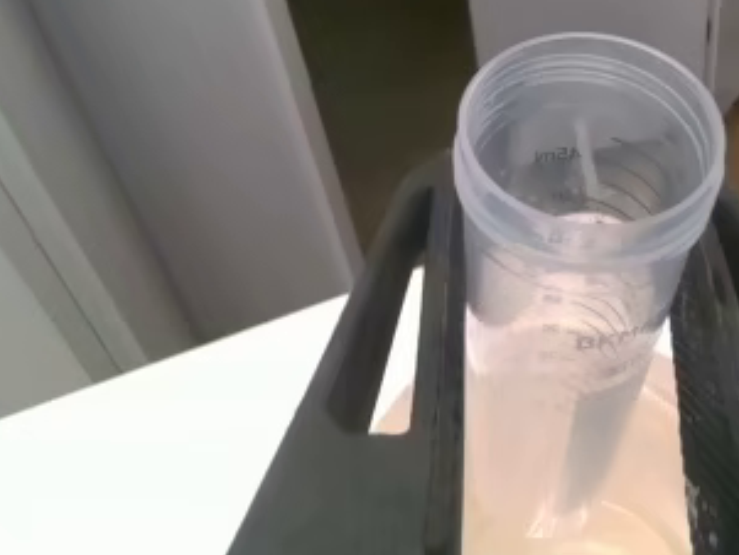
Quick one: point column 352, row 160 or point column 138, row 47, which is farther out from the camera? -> Point column 352, row 160 is further away.
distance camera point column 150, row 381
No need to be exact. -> Roughly 12 in from the viewpoint.
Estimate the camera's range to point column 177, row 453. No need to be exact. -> 11 in, roughly.
